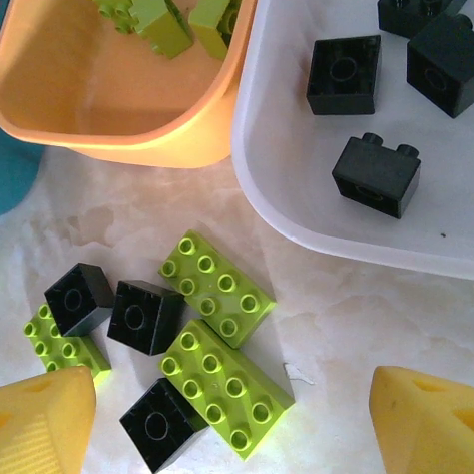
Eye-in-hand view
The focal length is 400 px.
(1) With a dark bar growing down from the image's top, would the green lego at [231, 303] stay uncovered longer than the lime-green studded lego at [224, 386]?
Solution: no
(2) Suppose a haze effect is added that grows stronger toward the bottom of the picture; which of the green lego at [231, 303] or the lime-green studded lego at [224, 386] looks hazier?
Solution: the lime-green studded lego
